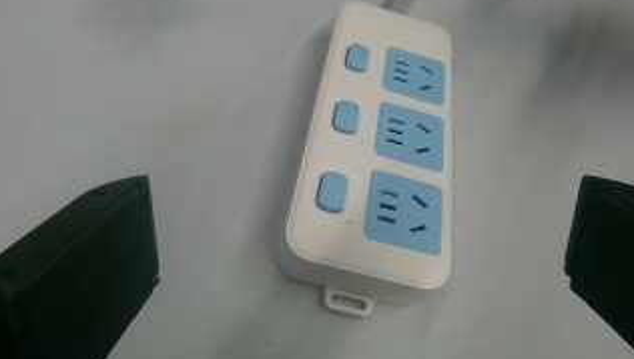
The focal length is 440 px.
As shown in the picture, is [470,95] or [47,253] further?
[470,95]

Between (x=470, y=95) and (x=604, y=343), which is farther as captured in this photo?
(x=470, y=95)

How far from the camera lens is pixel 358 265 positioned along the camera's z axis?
0.575ft

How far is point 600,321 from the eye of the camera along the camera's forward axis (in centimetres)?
21.7

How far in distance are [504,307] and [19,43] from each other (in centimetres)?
28.5

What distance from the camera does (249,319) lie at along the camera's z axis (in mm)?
185

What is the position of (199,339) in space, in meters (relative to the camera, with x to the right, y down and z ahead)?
(-0.047, 0.065, 0.178)

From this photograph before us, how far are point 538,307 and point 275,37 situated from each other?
211 mm

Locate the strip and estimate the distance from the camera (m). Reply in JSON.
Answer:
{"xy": [378, 149], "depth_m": 0.205}

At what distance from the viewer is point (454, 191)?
238mm

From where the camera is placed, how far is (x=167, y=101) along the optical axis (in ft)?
0.76

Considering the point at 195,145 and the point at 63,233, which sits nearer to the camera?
the point at 63,233

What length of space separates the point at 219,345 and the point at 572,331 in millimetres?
167

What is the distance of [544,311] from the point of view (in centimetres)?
21.4

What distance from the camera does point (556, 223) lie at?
241 mm

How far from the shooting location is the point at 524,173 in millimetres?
255

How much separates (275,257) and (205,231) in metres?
0.03

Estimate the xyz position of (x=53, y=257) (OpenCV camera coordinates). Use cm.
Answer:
(-3.8, 1.1, 6.2)
